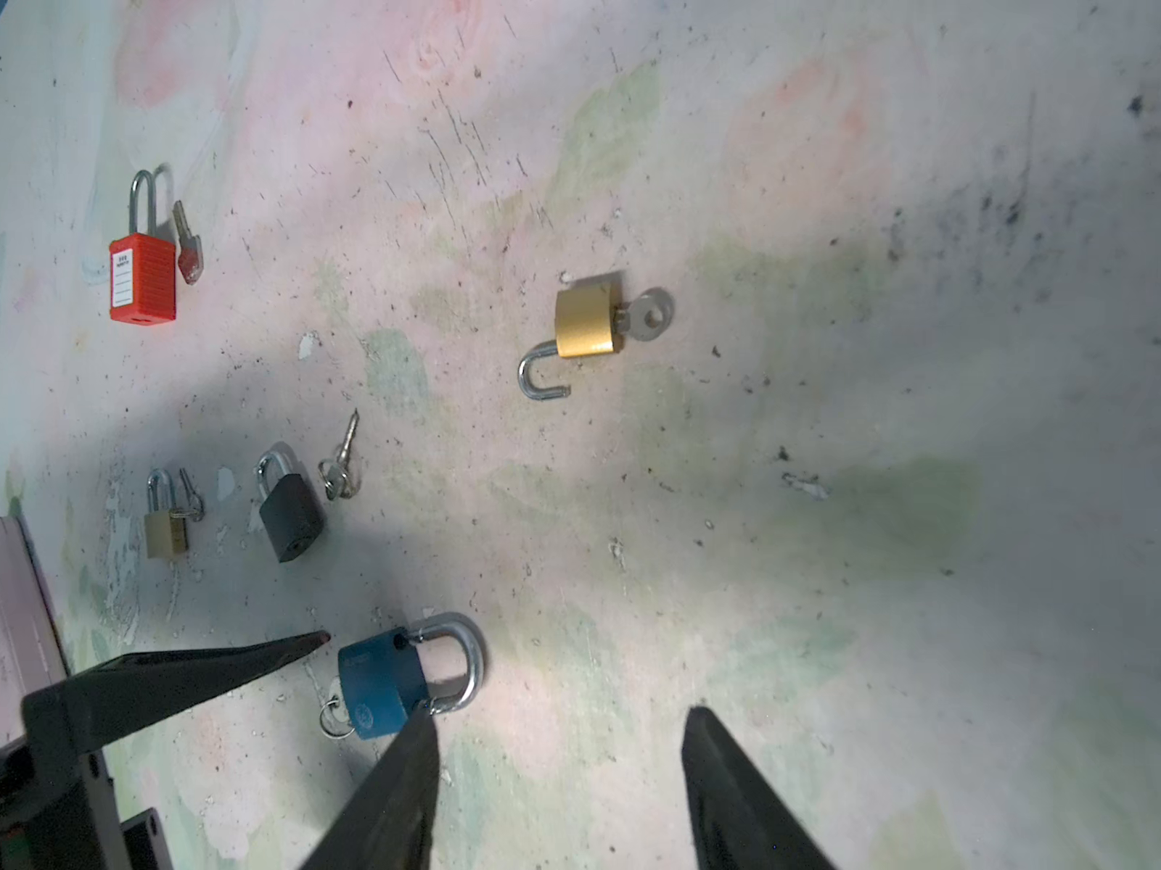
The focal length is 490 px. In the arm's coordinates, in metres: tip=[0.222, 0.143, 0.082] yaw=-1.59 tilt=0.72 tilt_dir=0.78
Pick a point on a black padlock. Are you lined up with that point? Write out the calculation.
Black padlock: pixel (292, 515)
Going straight down, the gripper lands at: (668, 628)
Error right in the picture ~ -0.178 m
Error up in the picture ~ 0.026 m
Picture right, in the arm's axes = (cos(yaw), sin(yaw)) = (cos(-1.59), sin(-1.59)) = (-0.019, -1.000)
Picture up, in the arm's axes = (-sin(yaw), cos(yaw)) = (1.000, -0.019)
Move = error right * picture right + error up * picture up = -0.178 * (-0.019, -1.000) + 0.026 * (1.000, -0.019) = (0.029, 0.178) m
Goal = tip + move = (0.222, 0.143) + (0.029, 0.178) = (0.251, 0.321) m
Length of the move = sqrt(0.029**2 + 0.178**2) = 0.180 m
Lined up (within 0.02 m)? 0.180 >= 0.02, so no
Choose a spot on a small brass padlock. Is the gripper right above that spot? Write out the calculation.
Small brass padlock: pixel (597, 318)
Going straight down, the gripper lands at: (668, 628)
Error right in the picture ~ -0.018 m
Error up in the picture ~ 0.092 m
Picture right, in the arm's axes = (cos(yaw), sin(yaw)) = (cos(-1.59), sin(-1.59)) = (-0.019, -1.000)
Picture up, in the arm's axes = (-sin(yaw), cos(yaw)) = (1.000, -0.019)
Move = error right * picture right + error up * picture up = -0.018 * (-0.019, -1.000) + 0.092 * (1.000, -0.019) = (0.092, 0.016) m
Goal = tip + move = (0.222, 0.143) + (0.092, 0.016) = (0.314, 0.159) m
Length of the move = sqrt(0.092**2 + 0.016**2) = 0.093 m
Lined up (within 0.02 m)? 0.093 >= 0.02, so no
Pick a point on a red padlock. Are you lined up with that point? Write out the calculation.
Red padlock: pixel (143, 255)
Going straight down, the gripper lands at: (668, 628)
Error right in the picture ~ -0.309 m
Error up in the picture ~ 0.165 m
Picture right, in the arm's axes = (cos(yaw), sin(yaw)) = (cos(-1.59), sin(-1.59)) = (-0.019, -1.000)
Picture up, in the arm's axes = (-sin(yaw), cos(yaw)) = (1.000, -0.019)
Move = error right * picture right + error up * picture up = -0.309 * (-0.019, -1.000) + 0.165 * (1.000, -0.019) = (0.171, 0.306) m
Goal = tip + move = (0.222, 0.143) + (0.171, 0.306) = (0.393, 0.449) m
Length of the move = sqrt(0.171**2 + 0.306**2) = 0.351 m
Lined up (within 0.02 m)? 0.351 >= 0.02, so no
